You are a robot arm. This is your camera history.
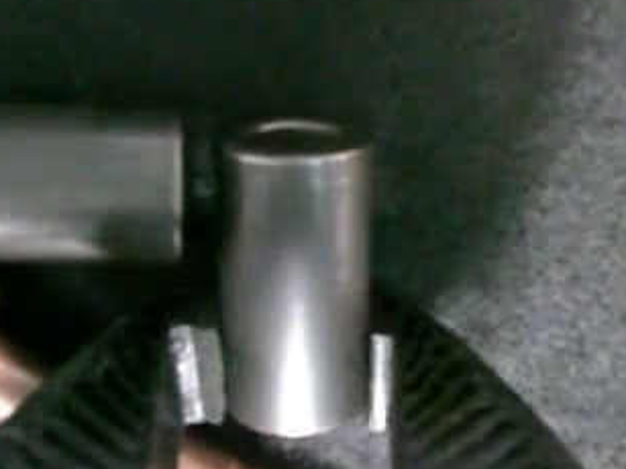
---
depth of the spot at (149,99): 0.124 metres
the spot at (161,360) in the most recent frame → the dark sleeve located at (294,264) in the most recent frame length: 0.020 metres
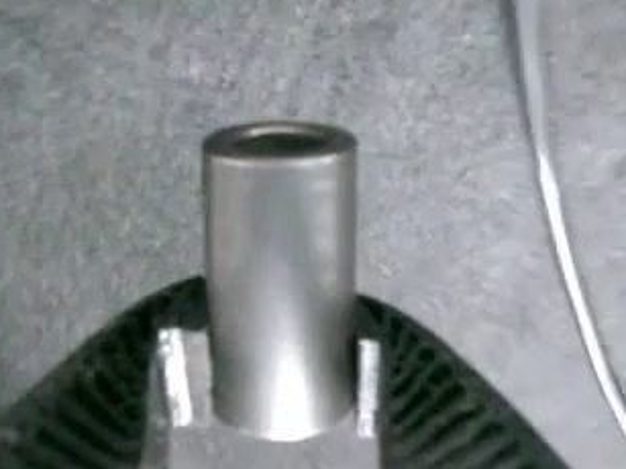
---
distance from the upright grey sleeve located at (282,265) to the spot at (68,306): 0.103 metres
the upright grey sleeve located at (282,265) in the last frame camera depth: 0.109 metres
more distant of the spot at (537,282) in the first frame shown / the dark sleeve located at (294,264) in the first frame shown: the spot at (537,282) in the first frame shown
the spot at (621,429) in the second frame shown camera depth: 0.217 metres
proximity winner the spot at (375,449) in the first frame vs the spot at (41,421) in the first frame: the spot at (41,421) in the first frame
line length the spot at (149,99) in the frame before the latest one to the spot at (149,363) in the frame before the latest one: 0.037 metres
